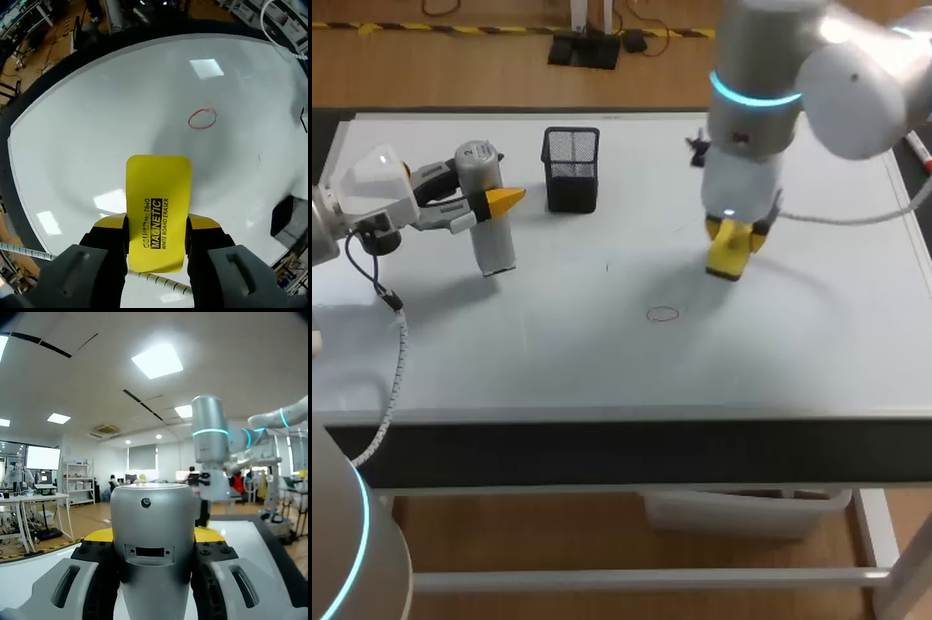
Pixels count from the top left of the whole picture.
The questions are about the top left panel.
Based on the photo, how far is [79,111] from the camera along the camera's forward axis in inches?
6.62

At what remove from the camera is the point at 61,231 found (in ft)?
0.546

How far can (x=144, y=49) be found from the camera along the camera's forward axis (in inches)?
6.61

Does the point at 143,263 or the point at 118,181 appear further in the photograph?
the point at 118,181

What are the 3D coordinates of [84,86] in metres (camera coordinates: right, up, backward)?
(-0.106, 0.104, -0.169)

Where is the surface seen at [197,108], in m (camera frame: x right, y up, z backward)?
(0.057, 0.061, -0.166)

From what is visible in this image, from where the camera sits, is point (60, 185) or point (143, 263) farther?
point (60, 185)

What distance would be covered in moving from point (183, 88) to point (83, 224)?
24.6 centimetres

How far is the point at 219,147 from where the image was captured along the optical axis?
0.543 feet

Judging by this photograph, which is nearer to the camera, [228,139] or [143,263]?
[143,263]

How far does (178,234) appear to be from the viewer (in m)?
0.084

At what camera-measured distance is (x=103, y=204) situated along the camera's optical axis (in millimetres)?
166

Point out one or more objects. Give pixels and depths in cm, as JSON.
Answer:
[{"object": "whiteboard", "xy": [109, 128], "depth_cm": 16.7}, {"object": "yellow eraser", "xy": [158, 192], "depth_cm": 8.8}]

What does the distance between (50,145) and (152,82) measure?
18.2 cm

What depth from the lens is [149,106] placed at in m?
0.167

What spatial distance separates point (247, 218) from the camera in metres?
0.164

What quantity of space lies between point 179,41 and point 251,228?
0.346 m

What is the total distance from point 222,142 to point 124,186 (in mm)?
142
